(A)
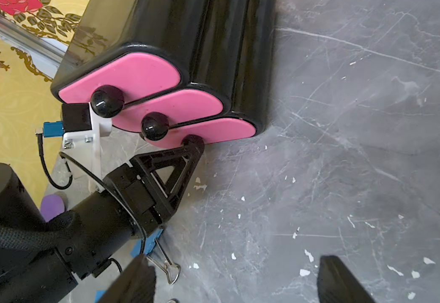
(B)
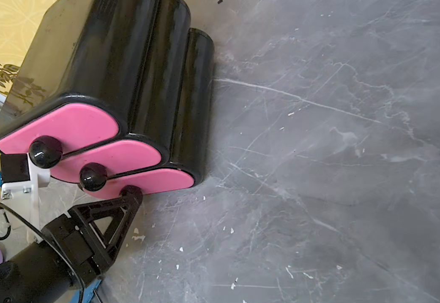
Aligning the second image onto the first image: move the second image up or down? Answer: Up
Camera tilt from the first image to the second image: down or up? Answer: Up
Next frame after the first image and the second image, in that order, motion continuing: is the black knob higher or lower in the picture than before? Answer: Lower
